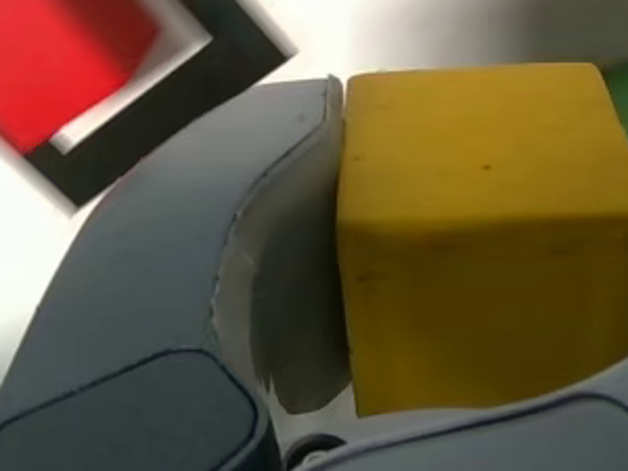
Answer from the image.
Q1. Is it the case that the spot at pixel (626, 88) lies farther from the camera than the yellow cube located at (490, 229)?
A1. Yes.

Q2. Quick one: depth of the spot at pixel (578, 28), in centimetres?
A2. That's 22.3 centimetres.

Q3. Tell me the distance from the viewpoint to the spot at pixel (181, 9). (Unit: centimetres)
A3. 23.1 centimetres.

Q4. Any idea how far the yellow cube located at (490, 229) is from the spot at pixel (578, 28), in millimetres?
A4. 147 millimetres

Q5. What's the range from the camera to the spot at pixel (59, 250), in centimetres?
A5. 29.0 centimetres.

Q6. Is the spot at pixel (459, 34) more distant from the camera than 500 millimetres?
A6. No.

